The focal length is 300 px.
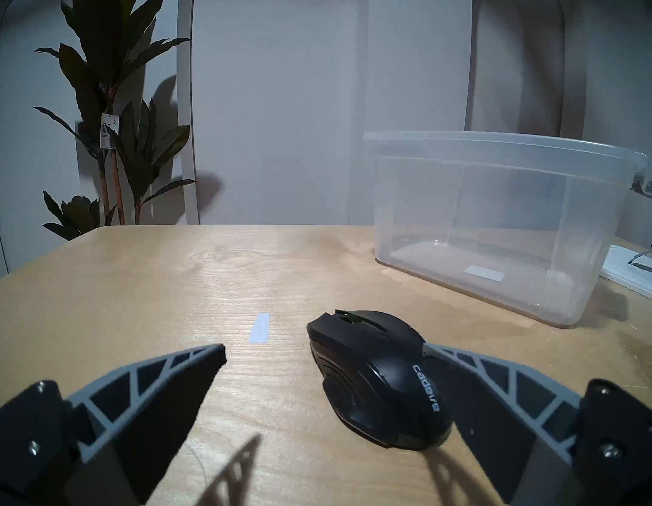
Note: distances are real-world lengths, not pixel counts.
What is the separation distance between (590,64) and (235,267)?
2.17 m

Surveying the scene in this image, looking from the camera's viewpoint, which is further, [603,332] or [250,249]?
[250,249]

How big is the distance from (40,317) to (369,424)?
31.0 cm

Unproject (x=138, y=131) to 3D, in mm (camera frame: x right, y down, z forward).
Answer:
(-752, -492, 1113)

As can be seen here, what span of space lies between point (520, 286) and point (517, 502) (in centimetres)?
24.8

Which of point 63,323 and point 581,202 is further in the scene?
point 63,323

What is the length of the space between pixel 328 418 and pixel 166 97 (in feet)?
4.66

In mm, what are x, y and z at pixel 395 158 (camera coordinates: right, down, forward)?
(78, -106, 328)

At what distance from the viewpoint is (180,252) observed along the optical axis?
0.41 metres

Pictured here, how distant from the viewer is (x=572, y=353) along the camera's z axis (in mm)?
210

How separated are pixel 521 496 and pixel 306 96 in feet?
5.18

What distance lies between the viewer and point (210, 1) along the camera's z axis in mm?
1216

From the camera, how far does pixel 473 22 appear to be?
4.518ft

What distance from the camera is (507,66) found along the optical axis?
146.5cm

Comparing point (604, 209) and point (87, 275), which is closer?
point (604, 209)

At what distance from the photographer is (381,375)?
0.484ft

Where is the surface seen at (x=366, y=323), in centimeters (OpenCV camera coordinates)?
(2.6, 4.6, 19.2)

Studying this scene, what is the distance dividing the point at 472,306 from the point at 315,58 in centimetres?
145.9

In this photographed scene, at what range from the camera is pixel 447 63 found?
1.26 m

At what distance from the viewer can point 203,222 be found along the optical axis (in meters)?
1.53

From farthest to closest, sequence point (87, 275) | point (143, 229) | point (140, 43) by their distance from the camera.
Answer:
point (140, 43) > point (143, 229) > point (87, 275)

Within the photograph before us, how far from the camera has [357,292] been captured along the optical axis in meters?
0.31

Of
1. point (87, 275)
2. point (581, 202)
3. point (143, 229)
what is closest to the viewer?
point (581, 202)
